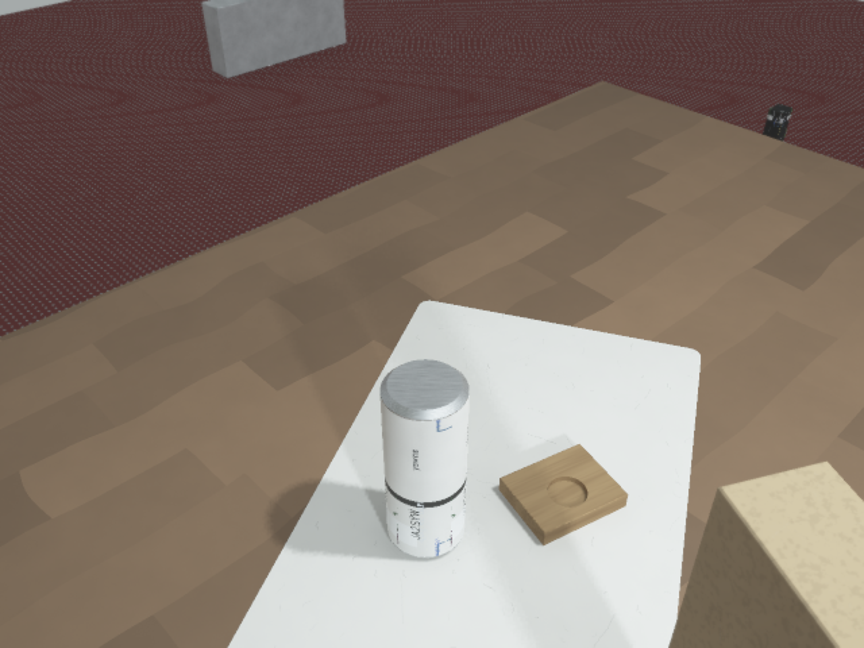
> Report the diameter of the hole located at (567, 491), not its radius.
approximately 2.8 cm
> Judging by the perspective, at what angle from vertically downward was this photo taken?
approximately 52°
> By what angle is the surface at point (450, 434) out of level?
approximately 90°
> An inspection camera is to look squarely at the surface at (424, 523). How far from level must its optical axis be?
approximately 0°
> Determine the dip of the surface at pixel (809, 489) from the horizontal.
approximately 0°
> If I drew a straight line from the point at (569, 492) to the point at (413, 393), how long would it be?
approximately 16.8 cm
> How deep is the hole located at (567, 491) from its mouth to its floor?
approximately 0.5 cm
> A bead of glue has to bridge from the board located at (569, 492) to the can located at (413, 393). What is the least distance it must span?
approximately 3.6 cm
